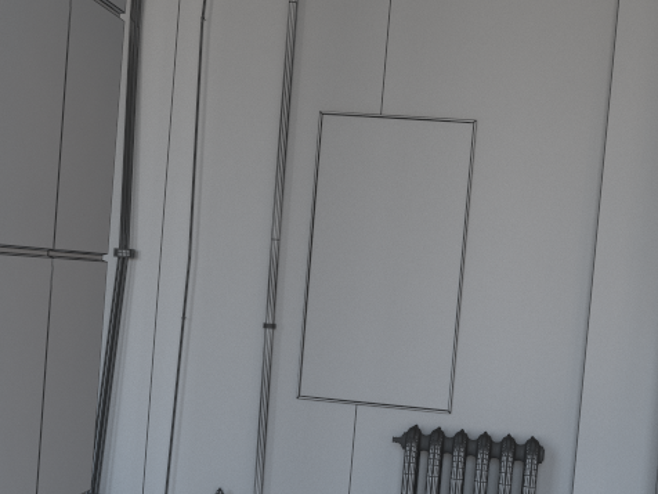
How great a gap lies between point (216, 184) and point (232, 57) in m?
0.60

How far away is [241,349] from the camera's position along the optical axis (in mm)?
5750

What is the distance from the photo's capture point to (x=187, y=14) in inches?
230

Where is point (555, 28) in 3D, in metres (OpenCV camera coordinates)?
(1.01, -0.97, 5.59)

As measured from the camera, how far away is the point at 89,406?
4116mm

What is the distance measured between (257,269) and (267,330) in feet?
0.98

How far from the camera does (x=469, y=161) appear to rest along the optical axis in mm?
5615

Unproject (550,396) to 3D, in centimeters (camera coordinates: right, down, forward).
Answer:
(100, 68, 553)

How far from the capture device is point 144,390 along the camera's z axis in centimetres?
581

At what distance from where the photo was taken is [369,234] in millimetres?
5669

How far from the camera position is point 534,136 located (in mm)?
5583

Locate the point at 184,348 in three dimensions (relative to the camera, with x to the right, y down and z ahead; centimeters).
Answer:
(-69, 48, 579)

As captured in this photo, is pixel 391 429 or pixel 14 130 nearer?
pixel 14 130

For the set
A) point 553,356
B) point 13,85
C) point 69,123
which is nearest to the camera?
point 13,85

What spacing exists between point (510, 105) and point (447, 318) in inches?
39.3

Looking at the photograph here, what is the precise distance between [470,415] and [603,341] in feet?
2.28

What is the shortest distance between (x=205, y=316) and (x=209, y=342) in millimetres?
126

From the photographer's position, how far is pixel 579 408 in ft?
17.6

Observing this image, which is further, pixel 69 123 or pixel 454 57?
pixel 454 57

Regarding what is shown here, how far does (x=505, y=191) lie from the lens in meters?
5.59

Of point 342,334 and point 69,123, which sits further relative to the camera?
point 342,334

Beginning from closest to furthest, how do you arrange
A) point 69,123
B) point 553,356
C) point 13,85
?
point 13,85
point 69,123
point 553,356

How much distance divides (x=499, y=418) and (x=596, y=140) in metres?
1.32
